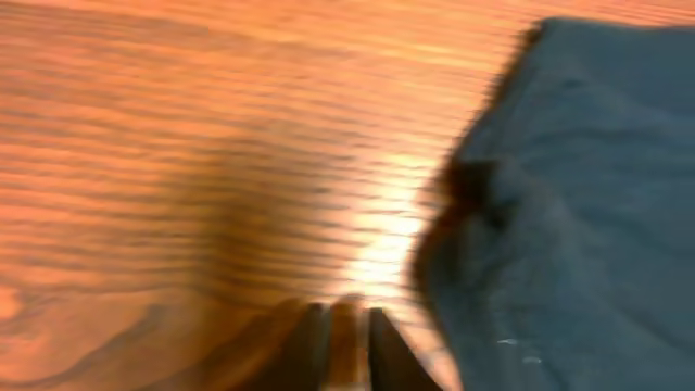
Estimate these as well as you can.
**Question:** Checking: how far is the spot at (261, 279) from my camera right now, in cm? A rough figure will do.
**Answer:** 11 cm

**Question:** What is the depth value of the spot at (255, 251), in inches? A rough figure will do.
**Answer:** 4 in

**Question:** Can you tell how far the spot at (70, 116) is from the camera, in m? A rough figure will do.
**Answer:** 0.11 m

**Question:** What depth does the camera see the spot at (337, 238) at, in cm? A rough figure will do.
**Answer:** 11 cm

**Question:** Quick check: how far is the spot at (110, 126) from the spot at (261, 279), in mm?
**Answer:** 69 mm

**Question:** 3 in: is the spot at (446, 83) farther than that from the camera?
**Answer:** yes

